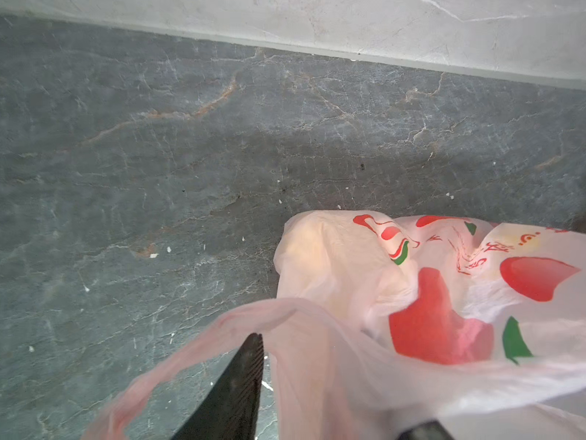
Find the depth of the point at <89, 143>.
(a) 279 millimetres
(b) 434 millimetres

(a)

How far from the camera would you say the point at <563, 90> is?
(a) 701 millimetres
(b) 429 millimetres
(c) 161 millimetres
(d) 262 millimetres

(b)

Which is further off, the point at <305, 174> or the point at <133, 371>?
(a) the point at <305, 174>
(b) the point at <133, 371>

(a)

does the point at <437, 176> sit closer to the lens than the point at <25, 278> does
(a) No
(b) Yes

(a)

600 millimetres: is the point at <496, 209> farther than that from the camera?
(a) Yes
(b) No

(b)

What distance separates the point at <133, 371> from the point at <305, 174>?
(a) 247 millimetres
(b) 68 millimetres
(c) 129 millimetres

(a)

